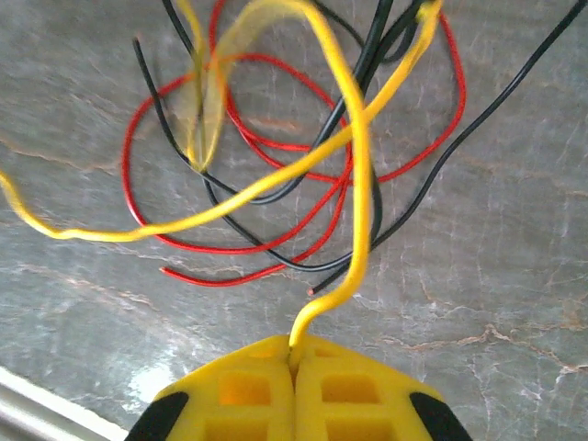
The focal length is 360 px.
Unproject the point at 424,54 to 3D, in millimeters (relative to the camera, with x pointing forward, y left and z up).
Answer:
(201, -72, 92)

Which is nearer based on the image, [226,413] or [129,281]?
[226,413]

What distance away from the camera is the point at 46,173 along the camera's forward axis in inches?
7.79

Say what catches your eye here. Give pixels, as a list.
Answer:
- yellow cable (360, 156)

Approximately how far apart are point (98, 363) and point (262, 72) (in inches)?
7.28

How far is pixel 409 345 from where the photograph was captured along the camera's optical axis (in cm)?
19.7

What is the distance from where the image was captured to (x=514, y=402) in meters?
0.20

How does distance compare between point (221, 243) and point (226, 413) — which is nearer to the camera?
point (226, 413)

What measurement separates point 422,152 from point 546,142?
72 millimetres

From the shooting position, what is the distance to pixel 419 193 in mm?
199

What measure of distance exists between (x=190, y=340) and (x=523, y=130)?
0.721ft

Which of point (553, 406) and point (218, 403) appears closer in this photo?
point (218, 403)

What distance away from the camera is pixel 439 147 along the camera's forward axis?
0.20 metres

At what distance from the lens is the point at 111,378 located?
19.6 cm

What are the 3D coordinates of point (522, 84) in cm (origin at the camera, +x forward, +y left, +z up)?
(20.1, -12.7, 7.5)

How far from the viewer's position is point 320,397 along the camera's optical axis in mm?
63

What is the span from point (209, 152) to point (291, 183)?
0.05 meters

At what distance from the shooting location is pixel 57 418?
19.3cm
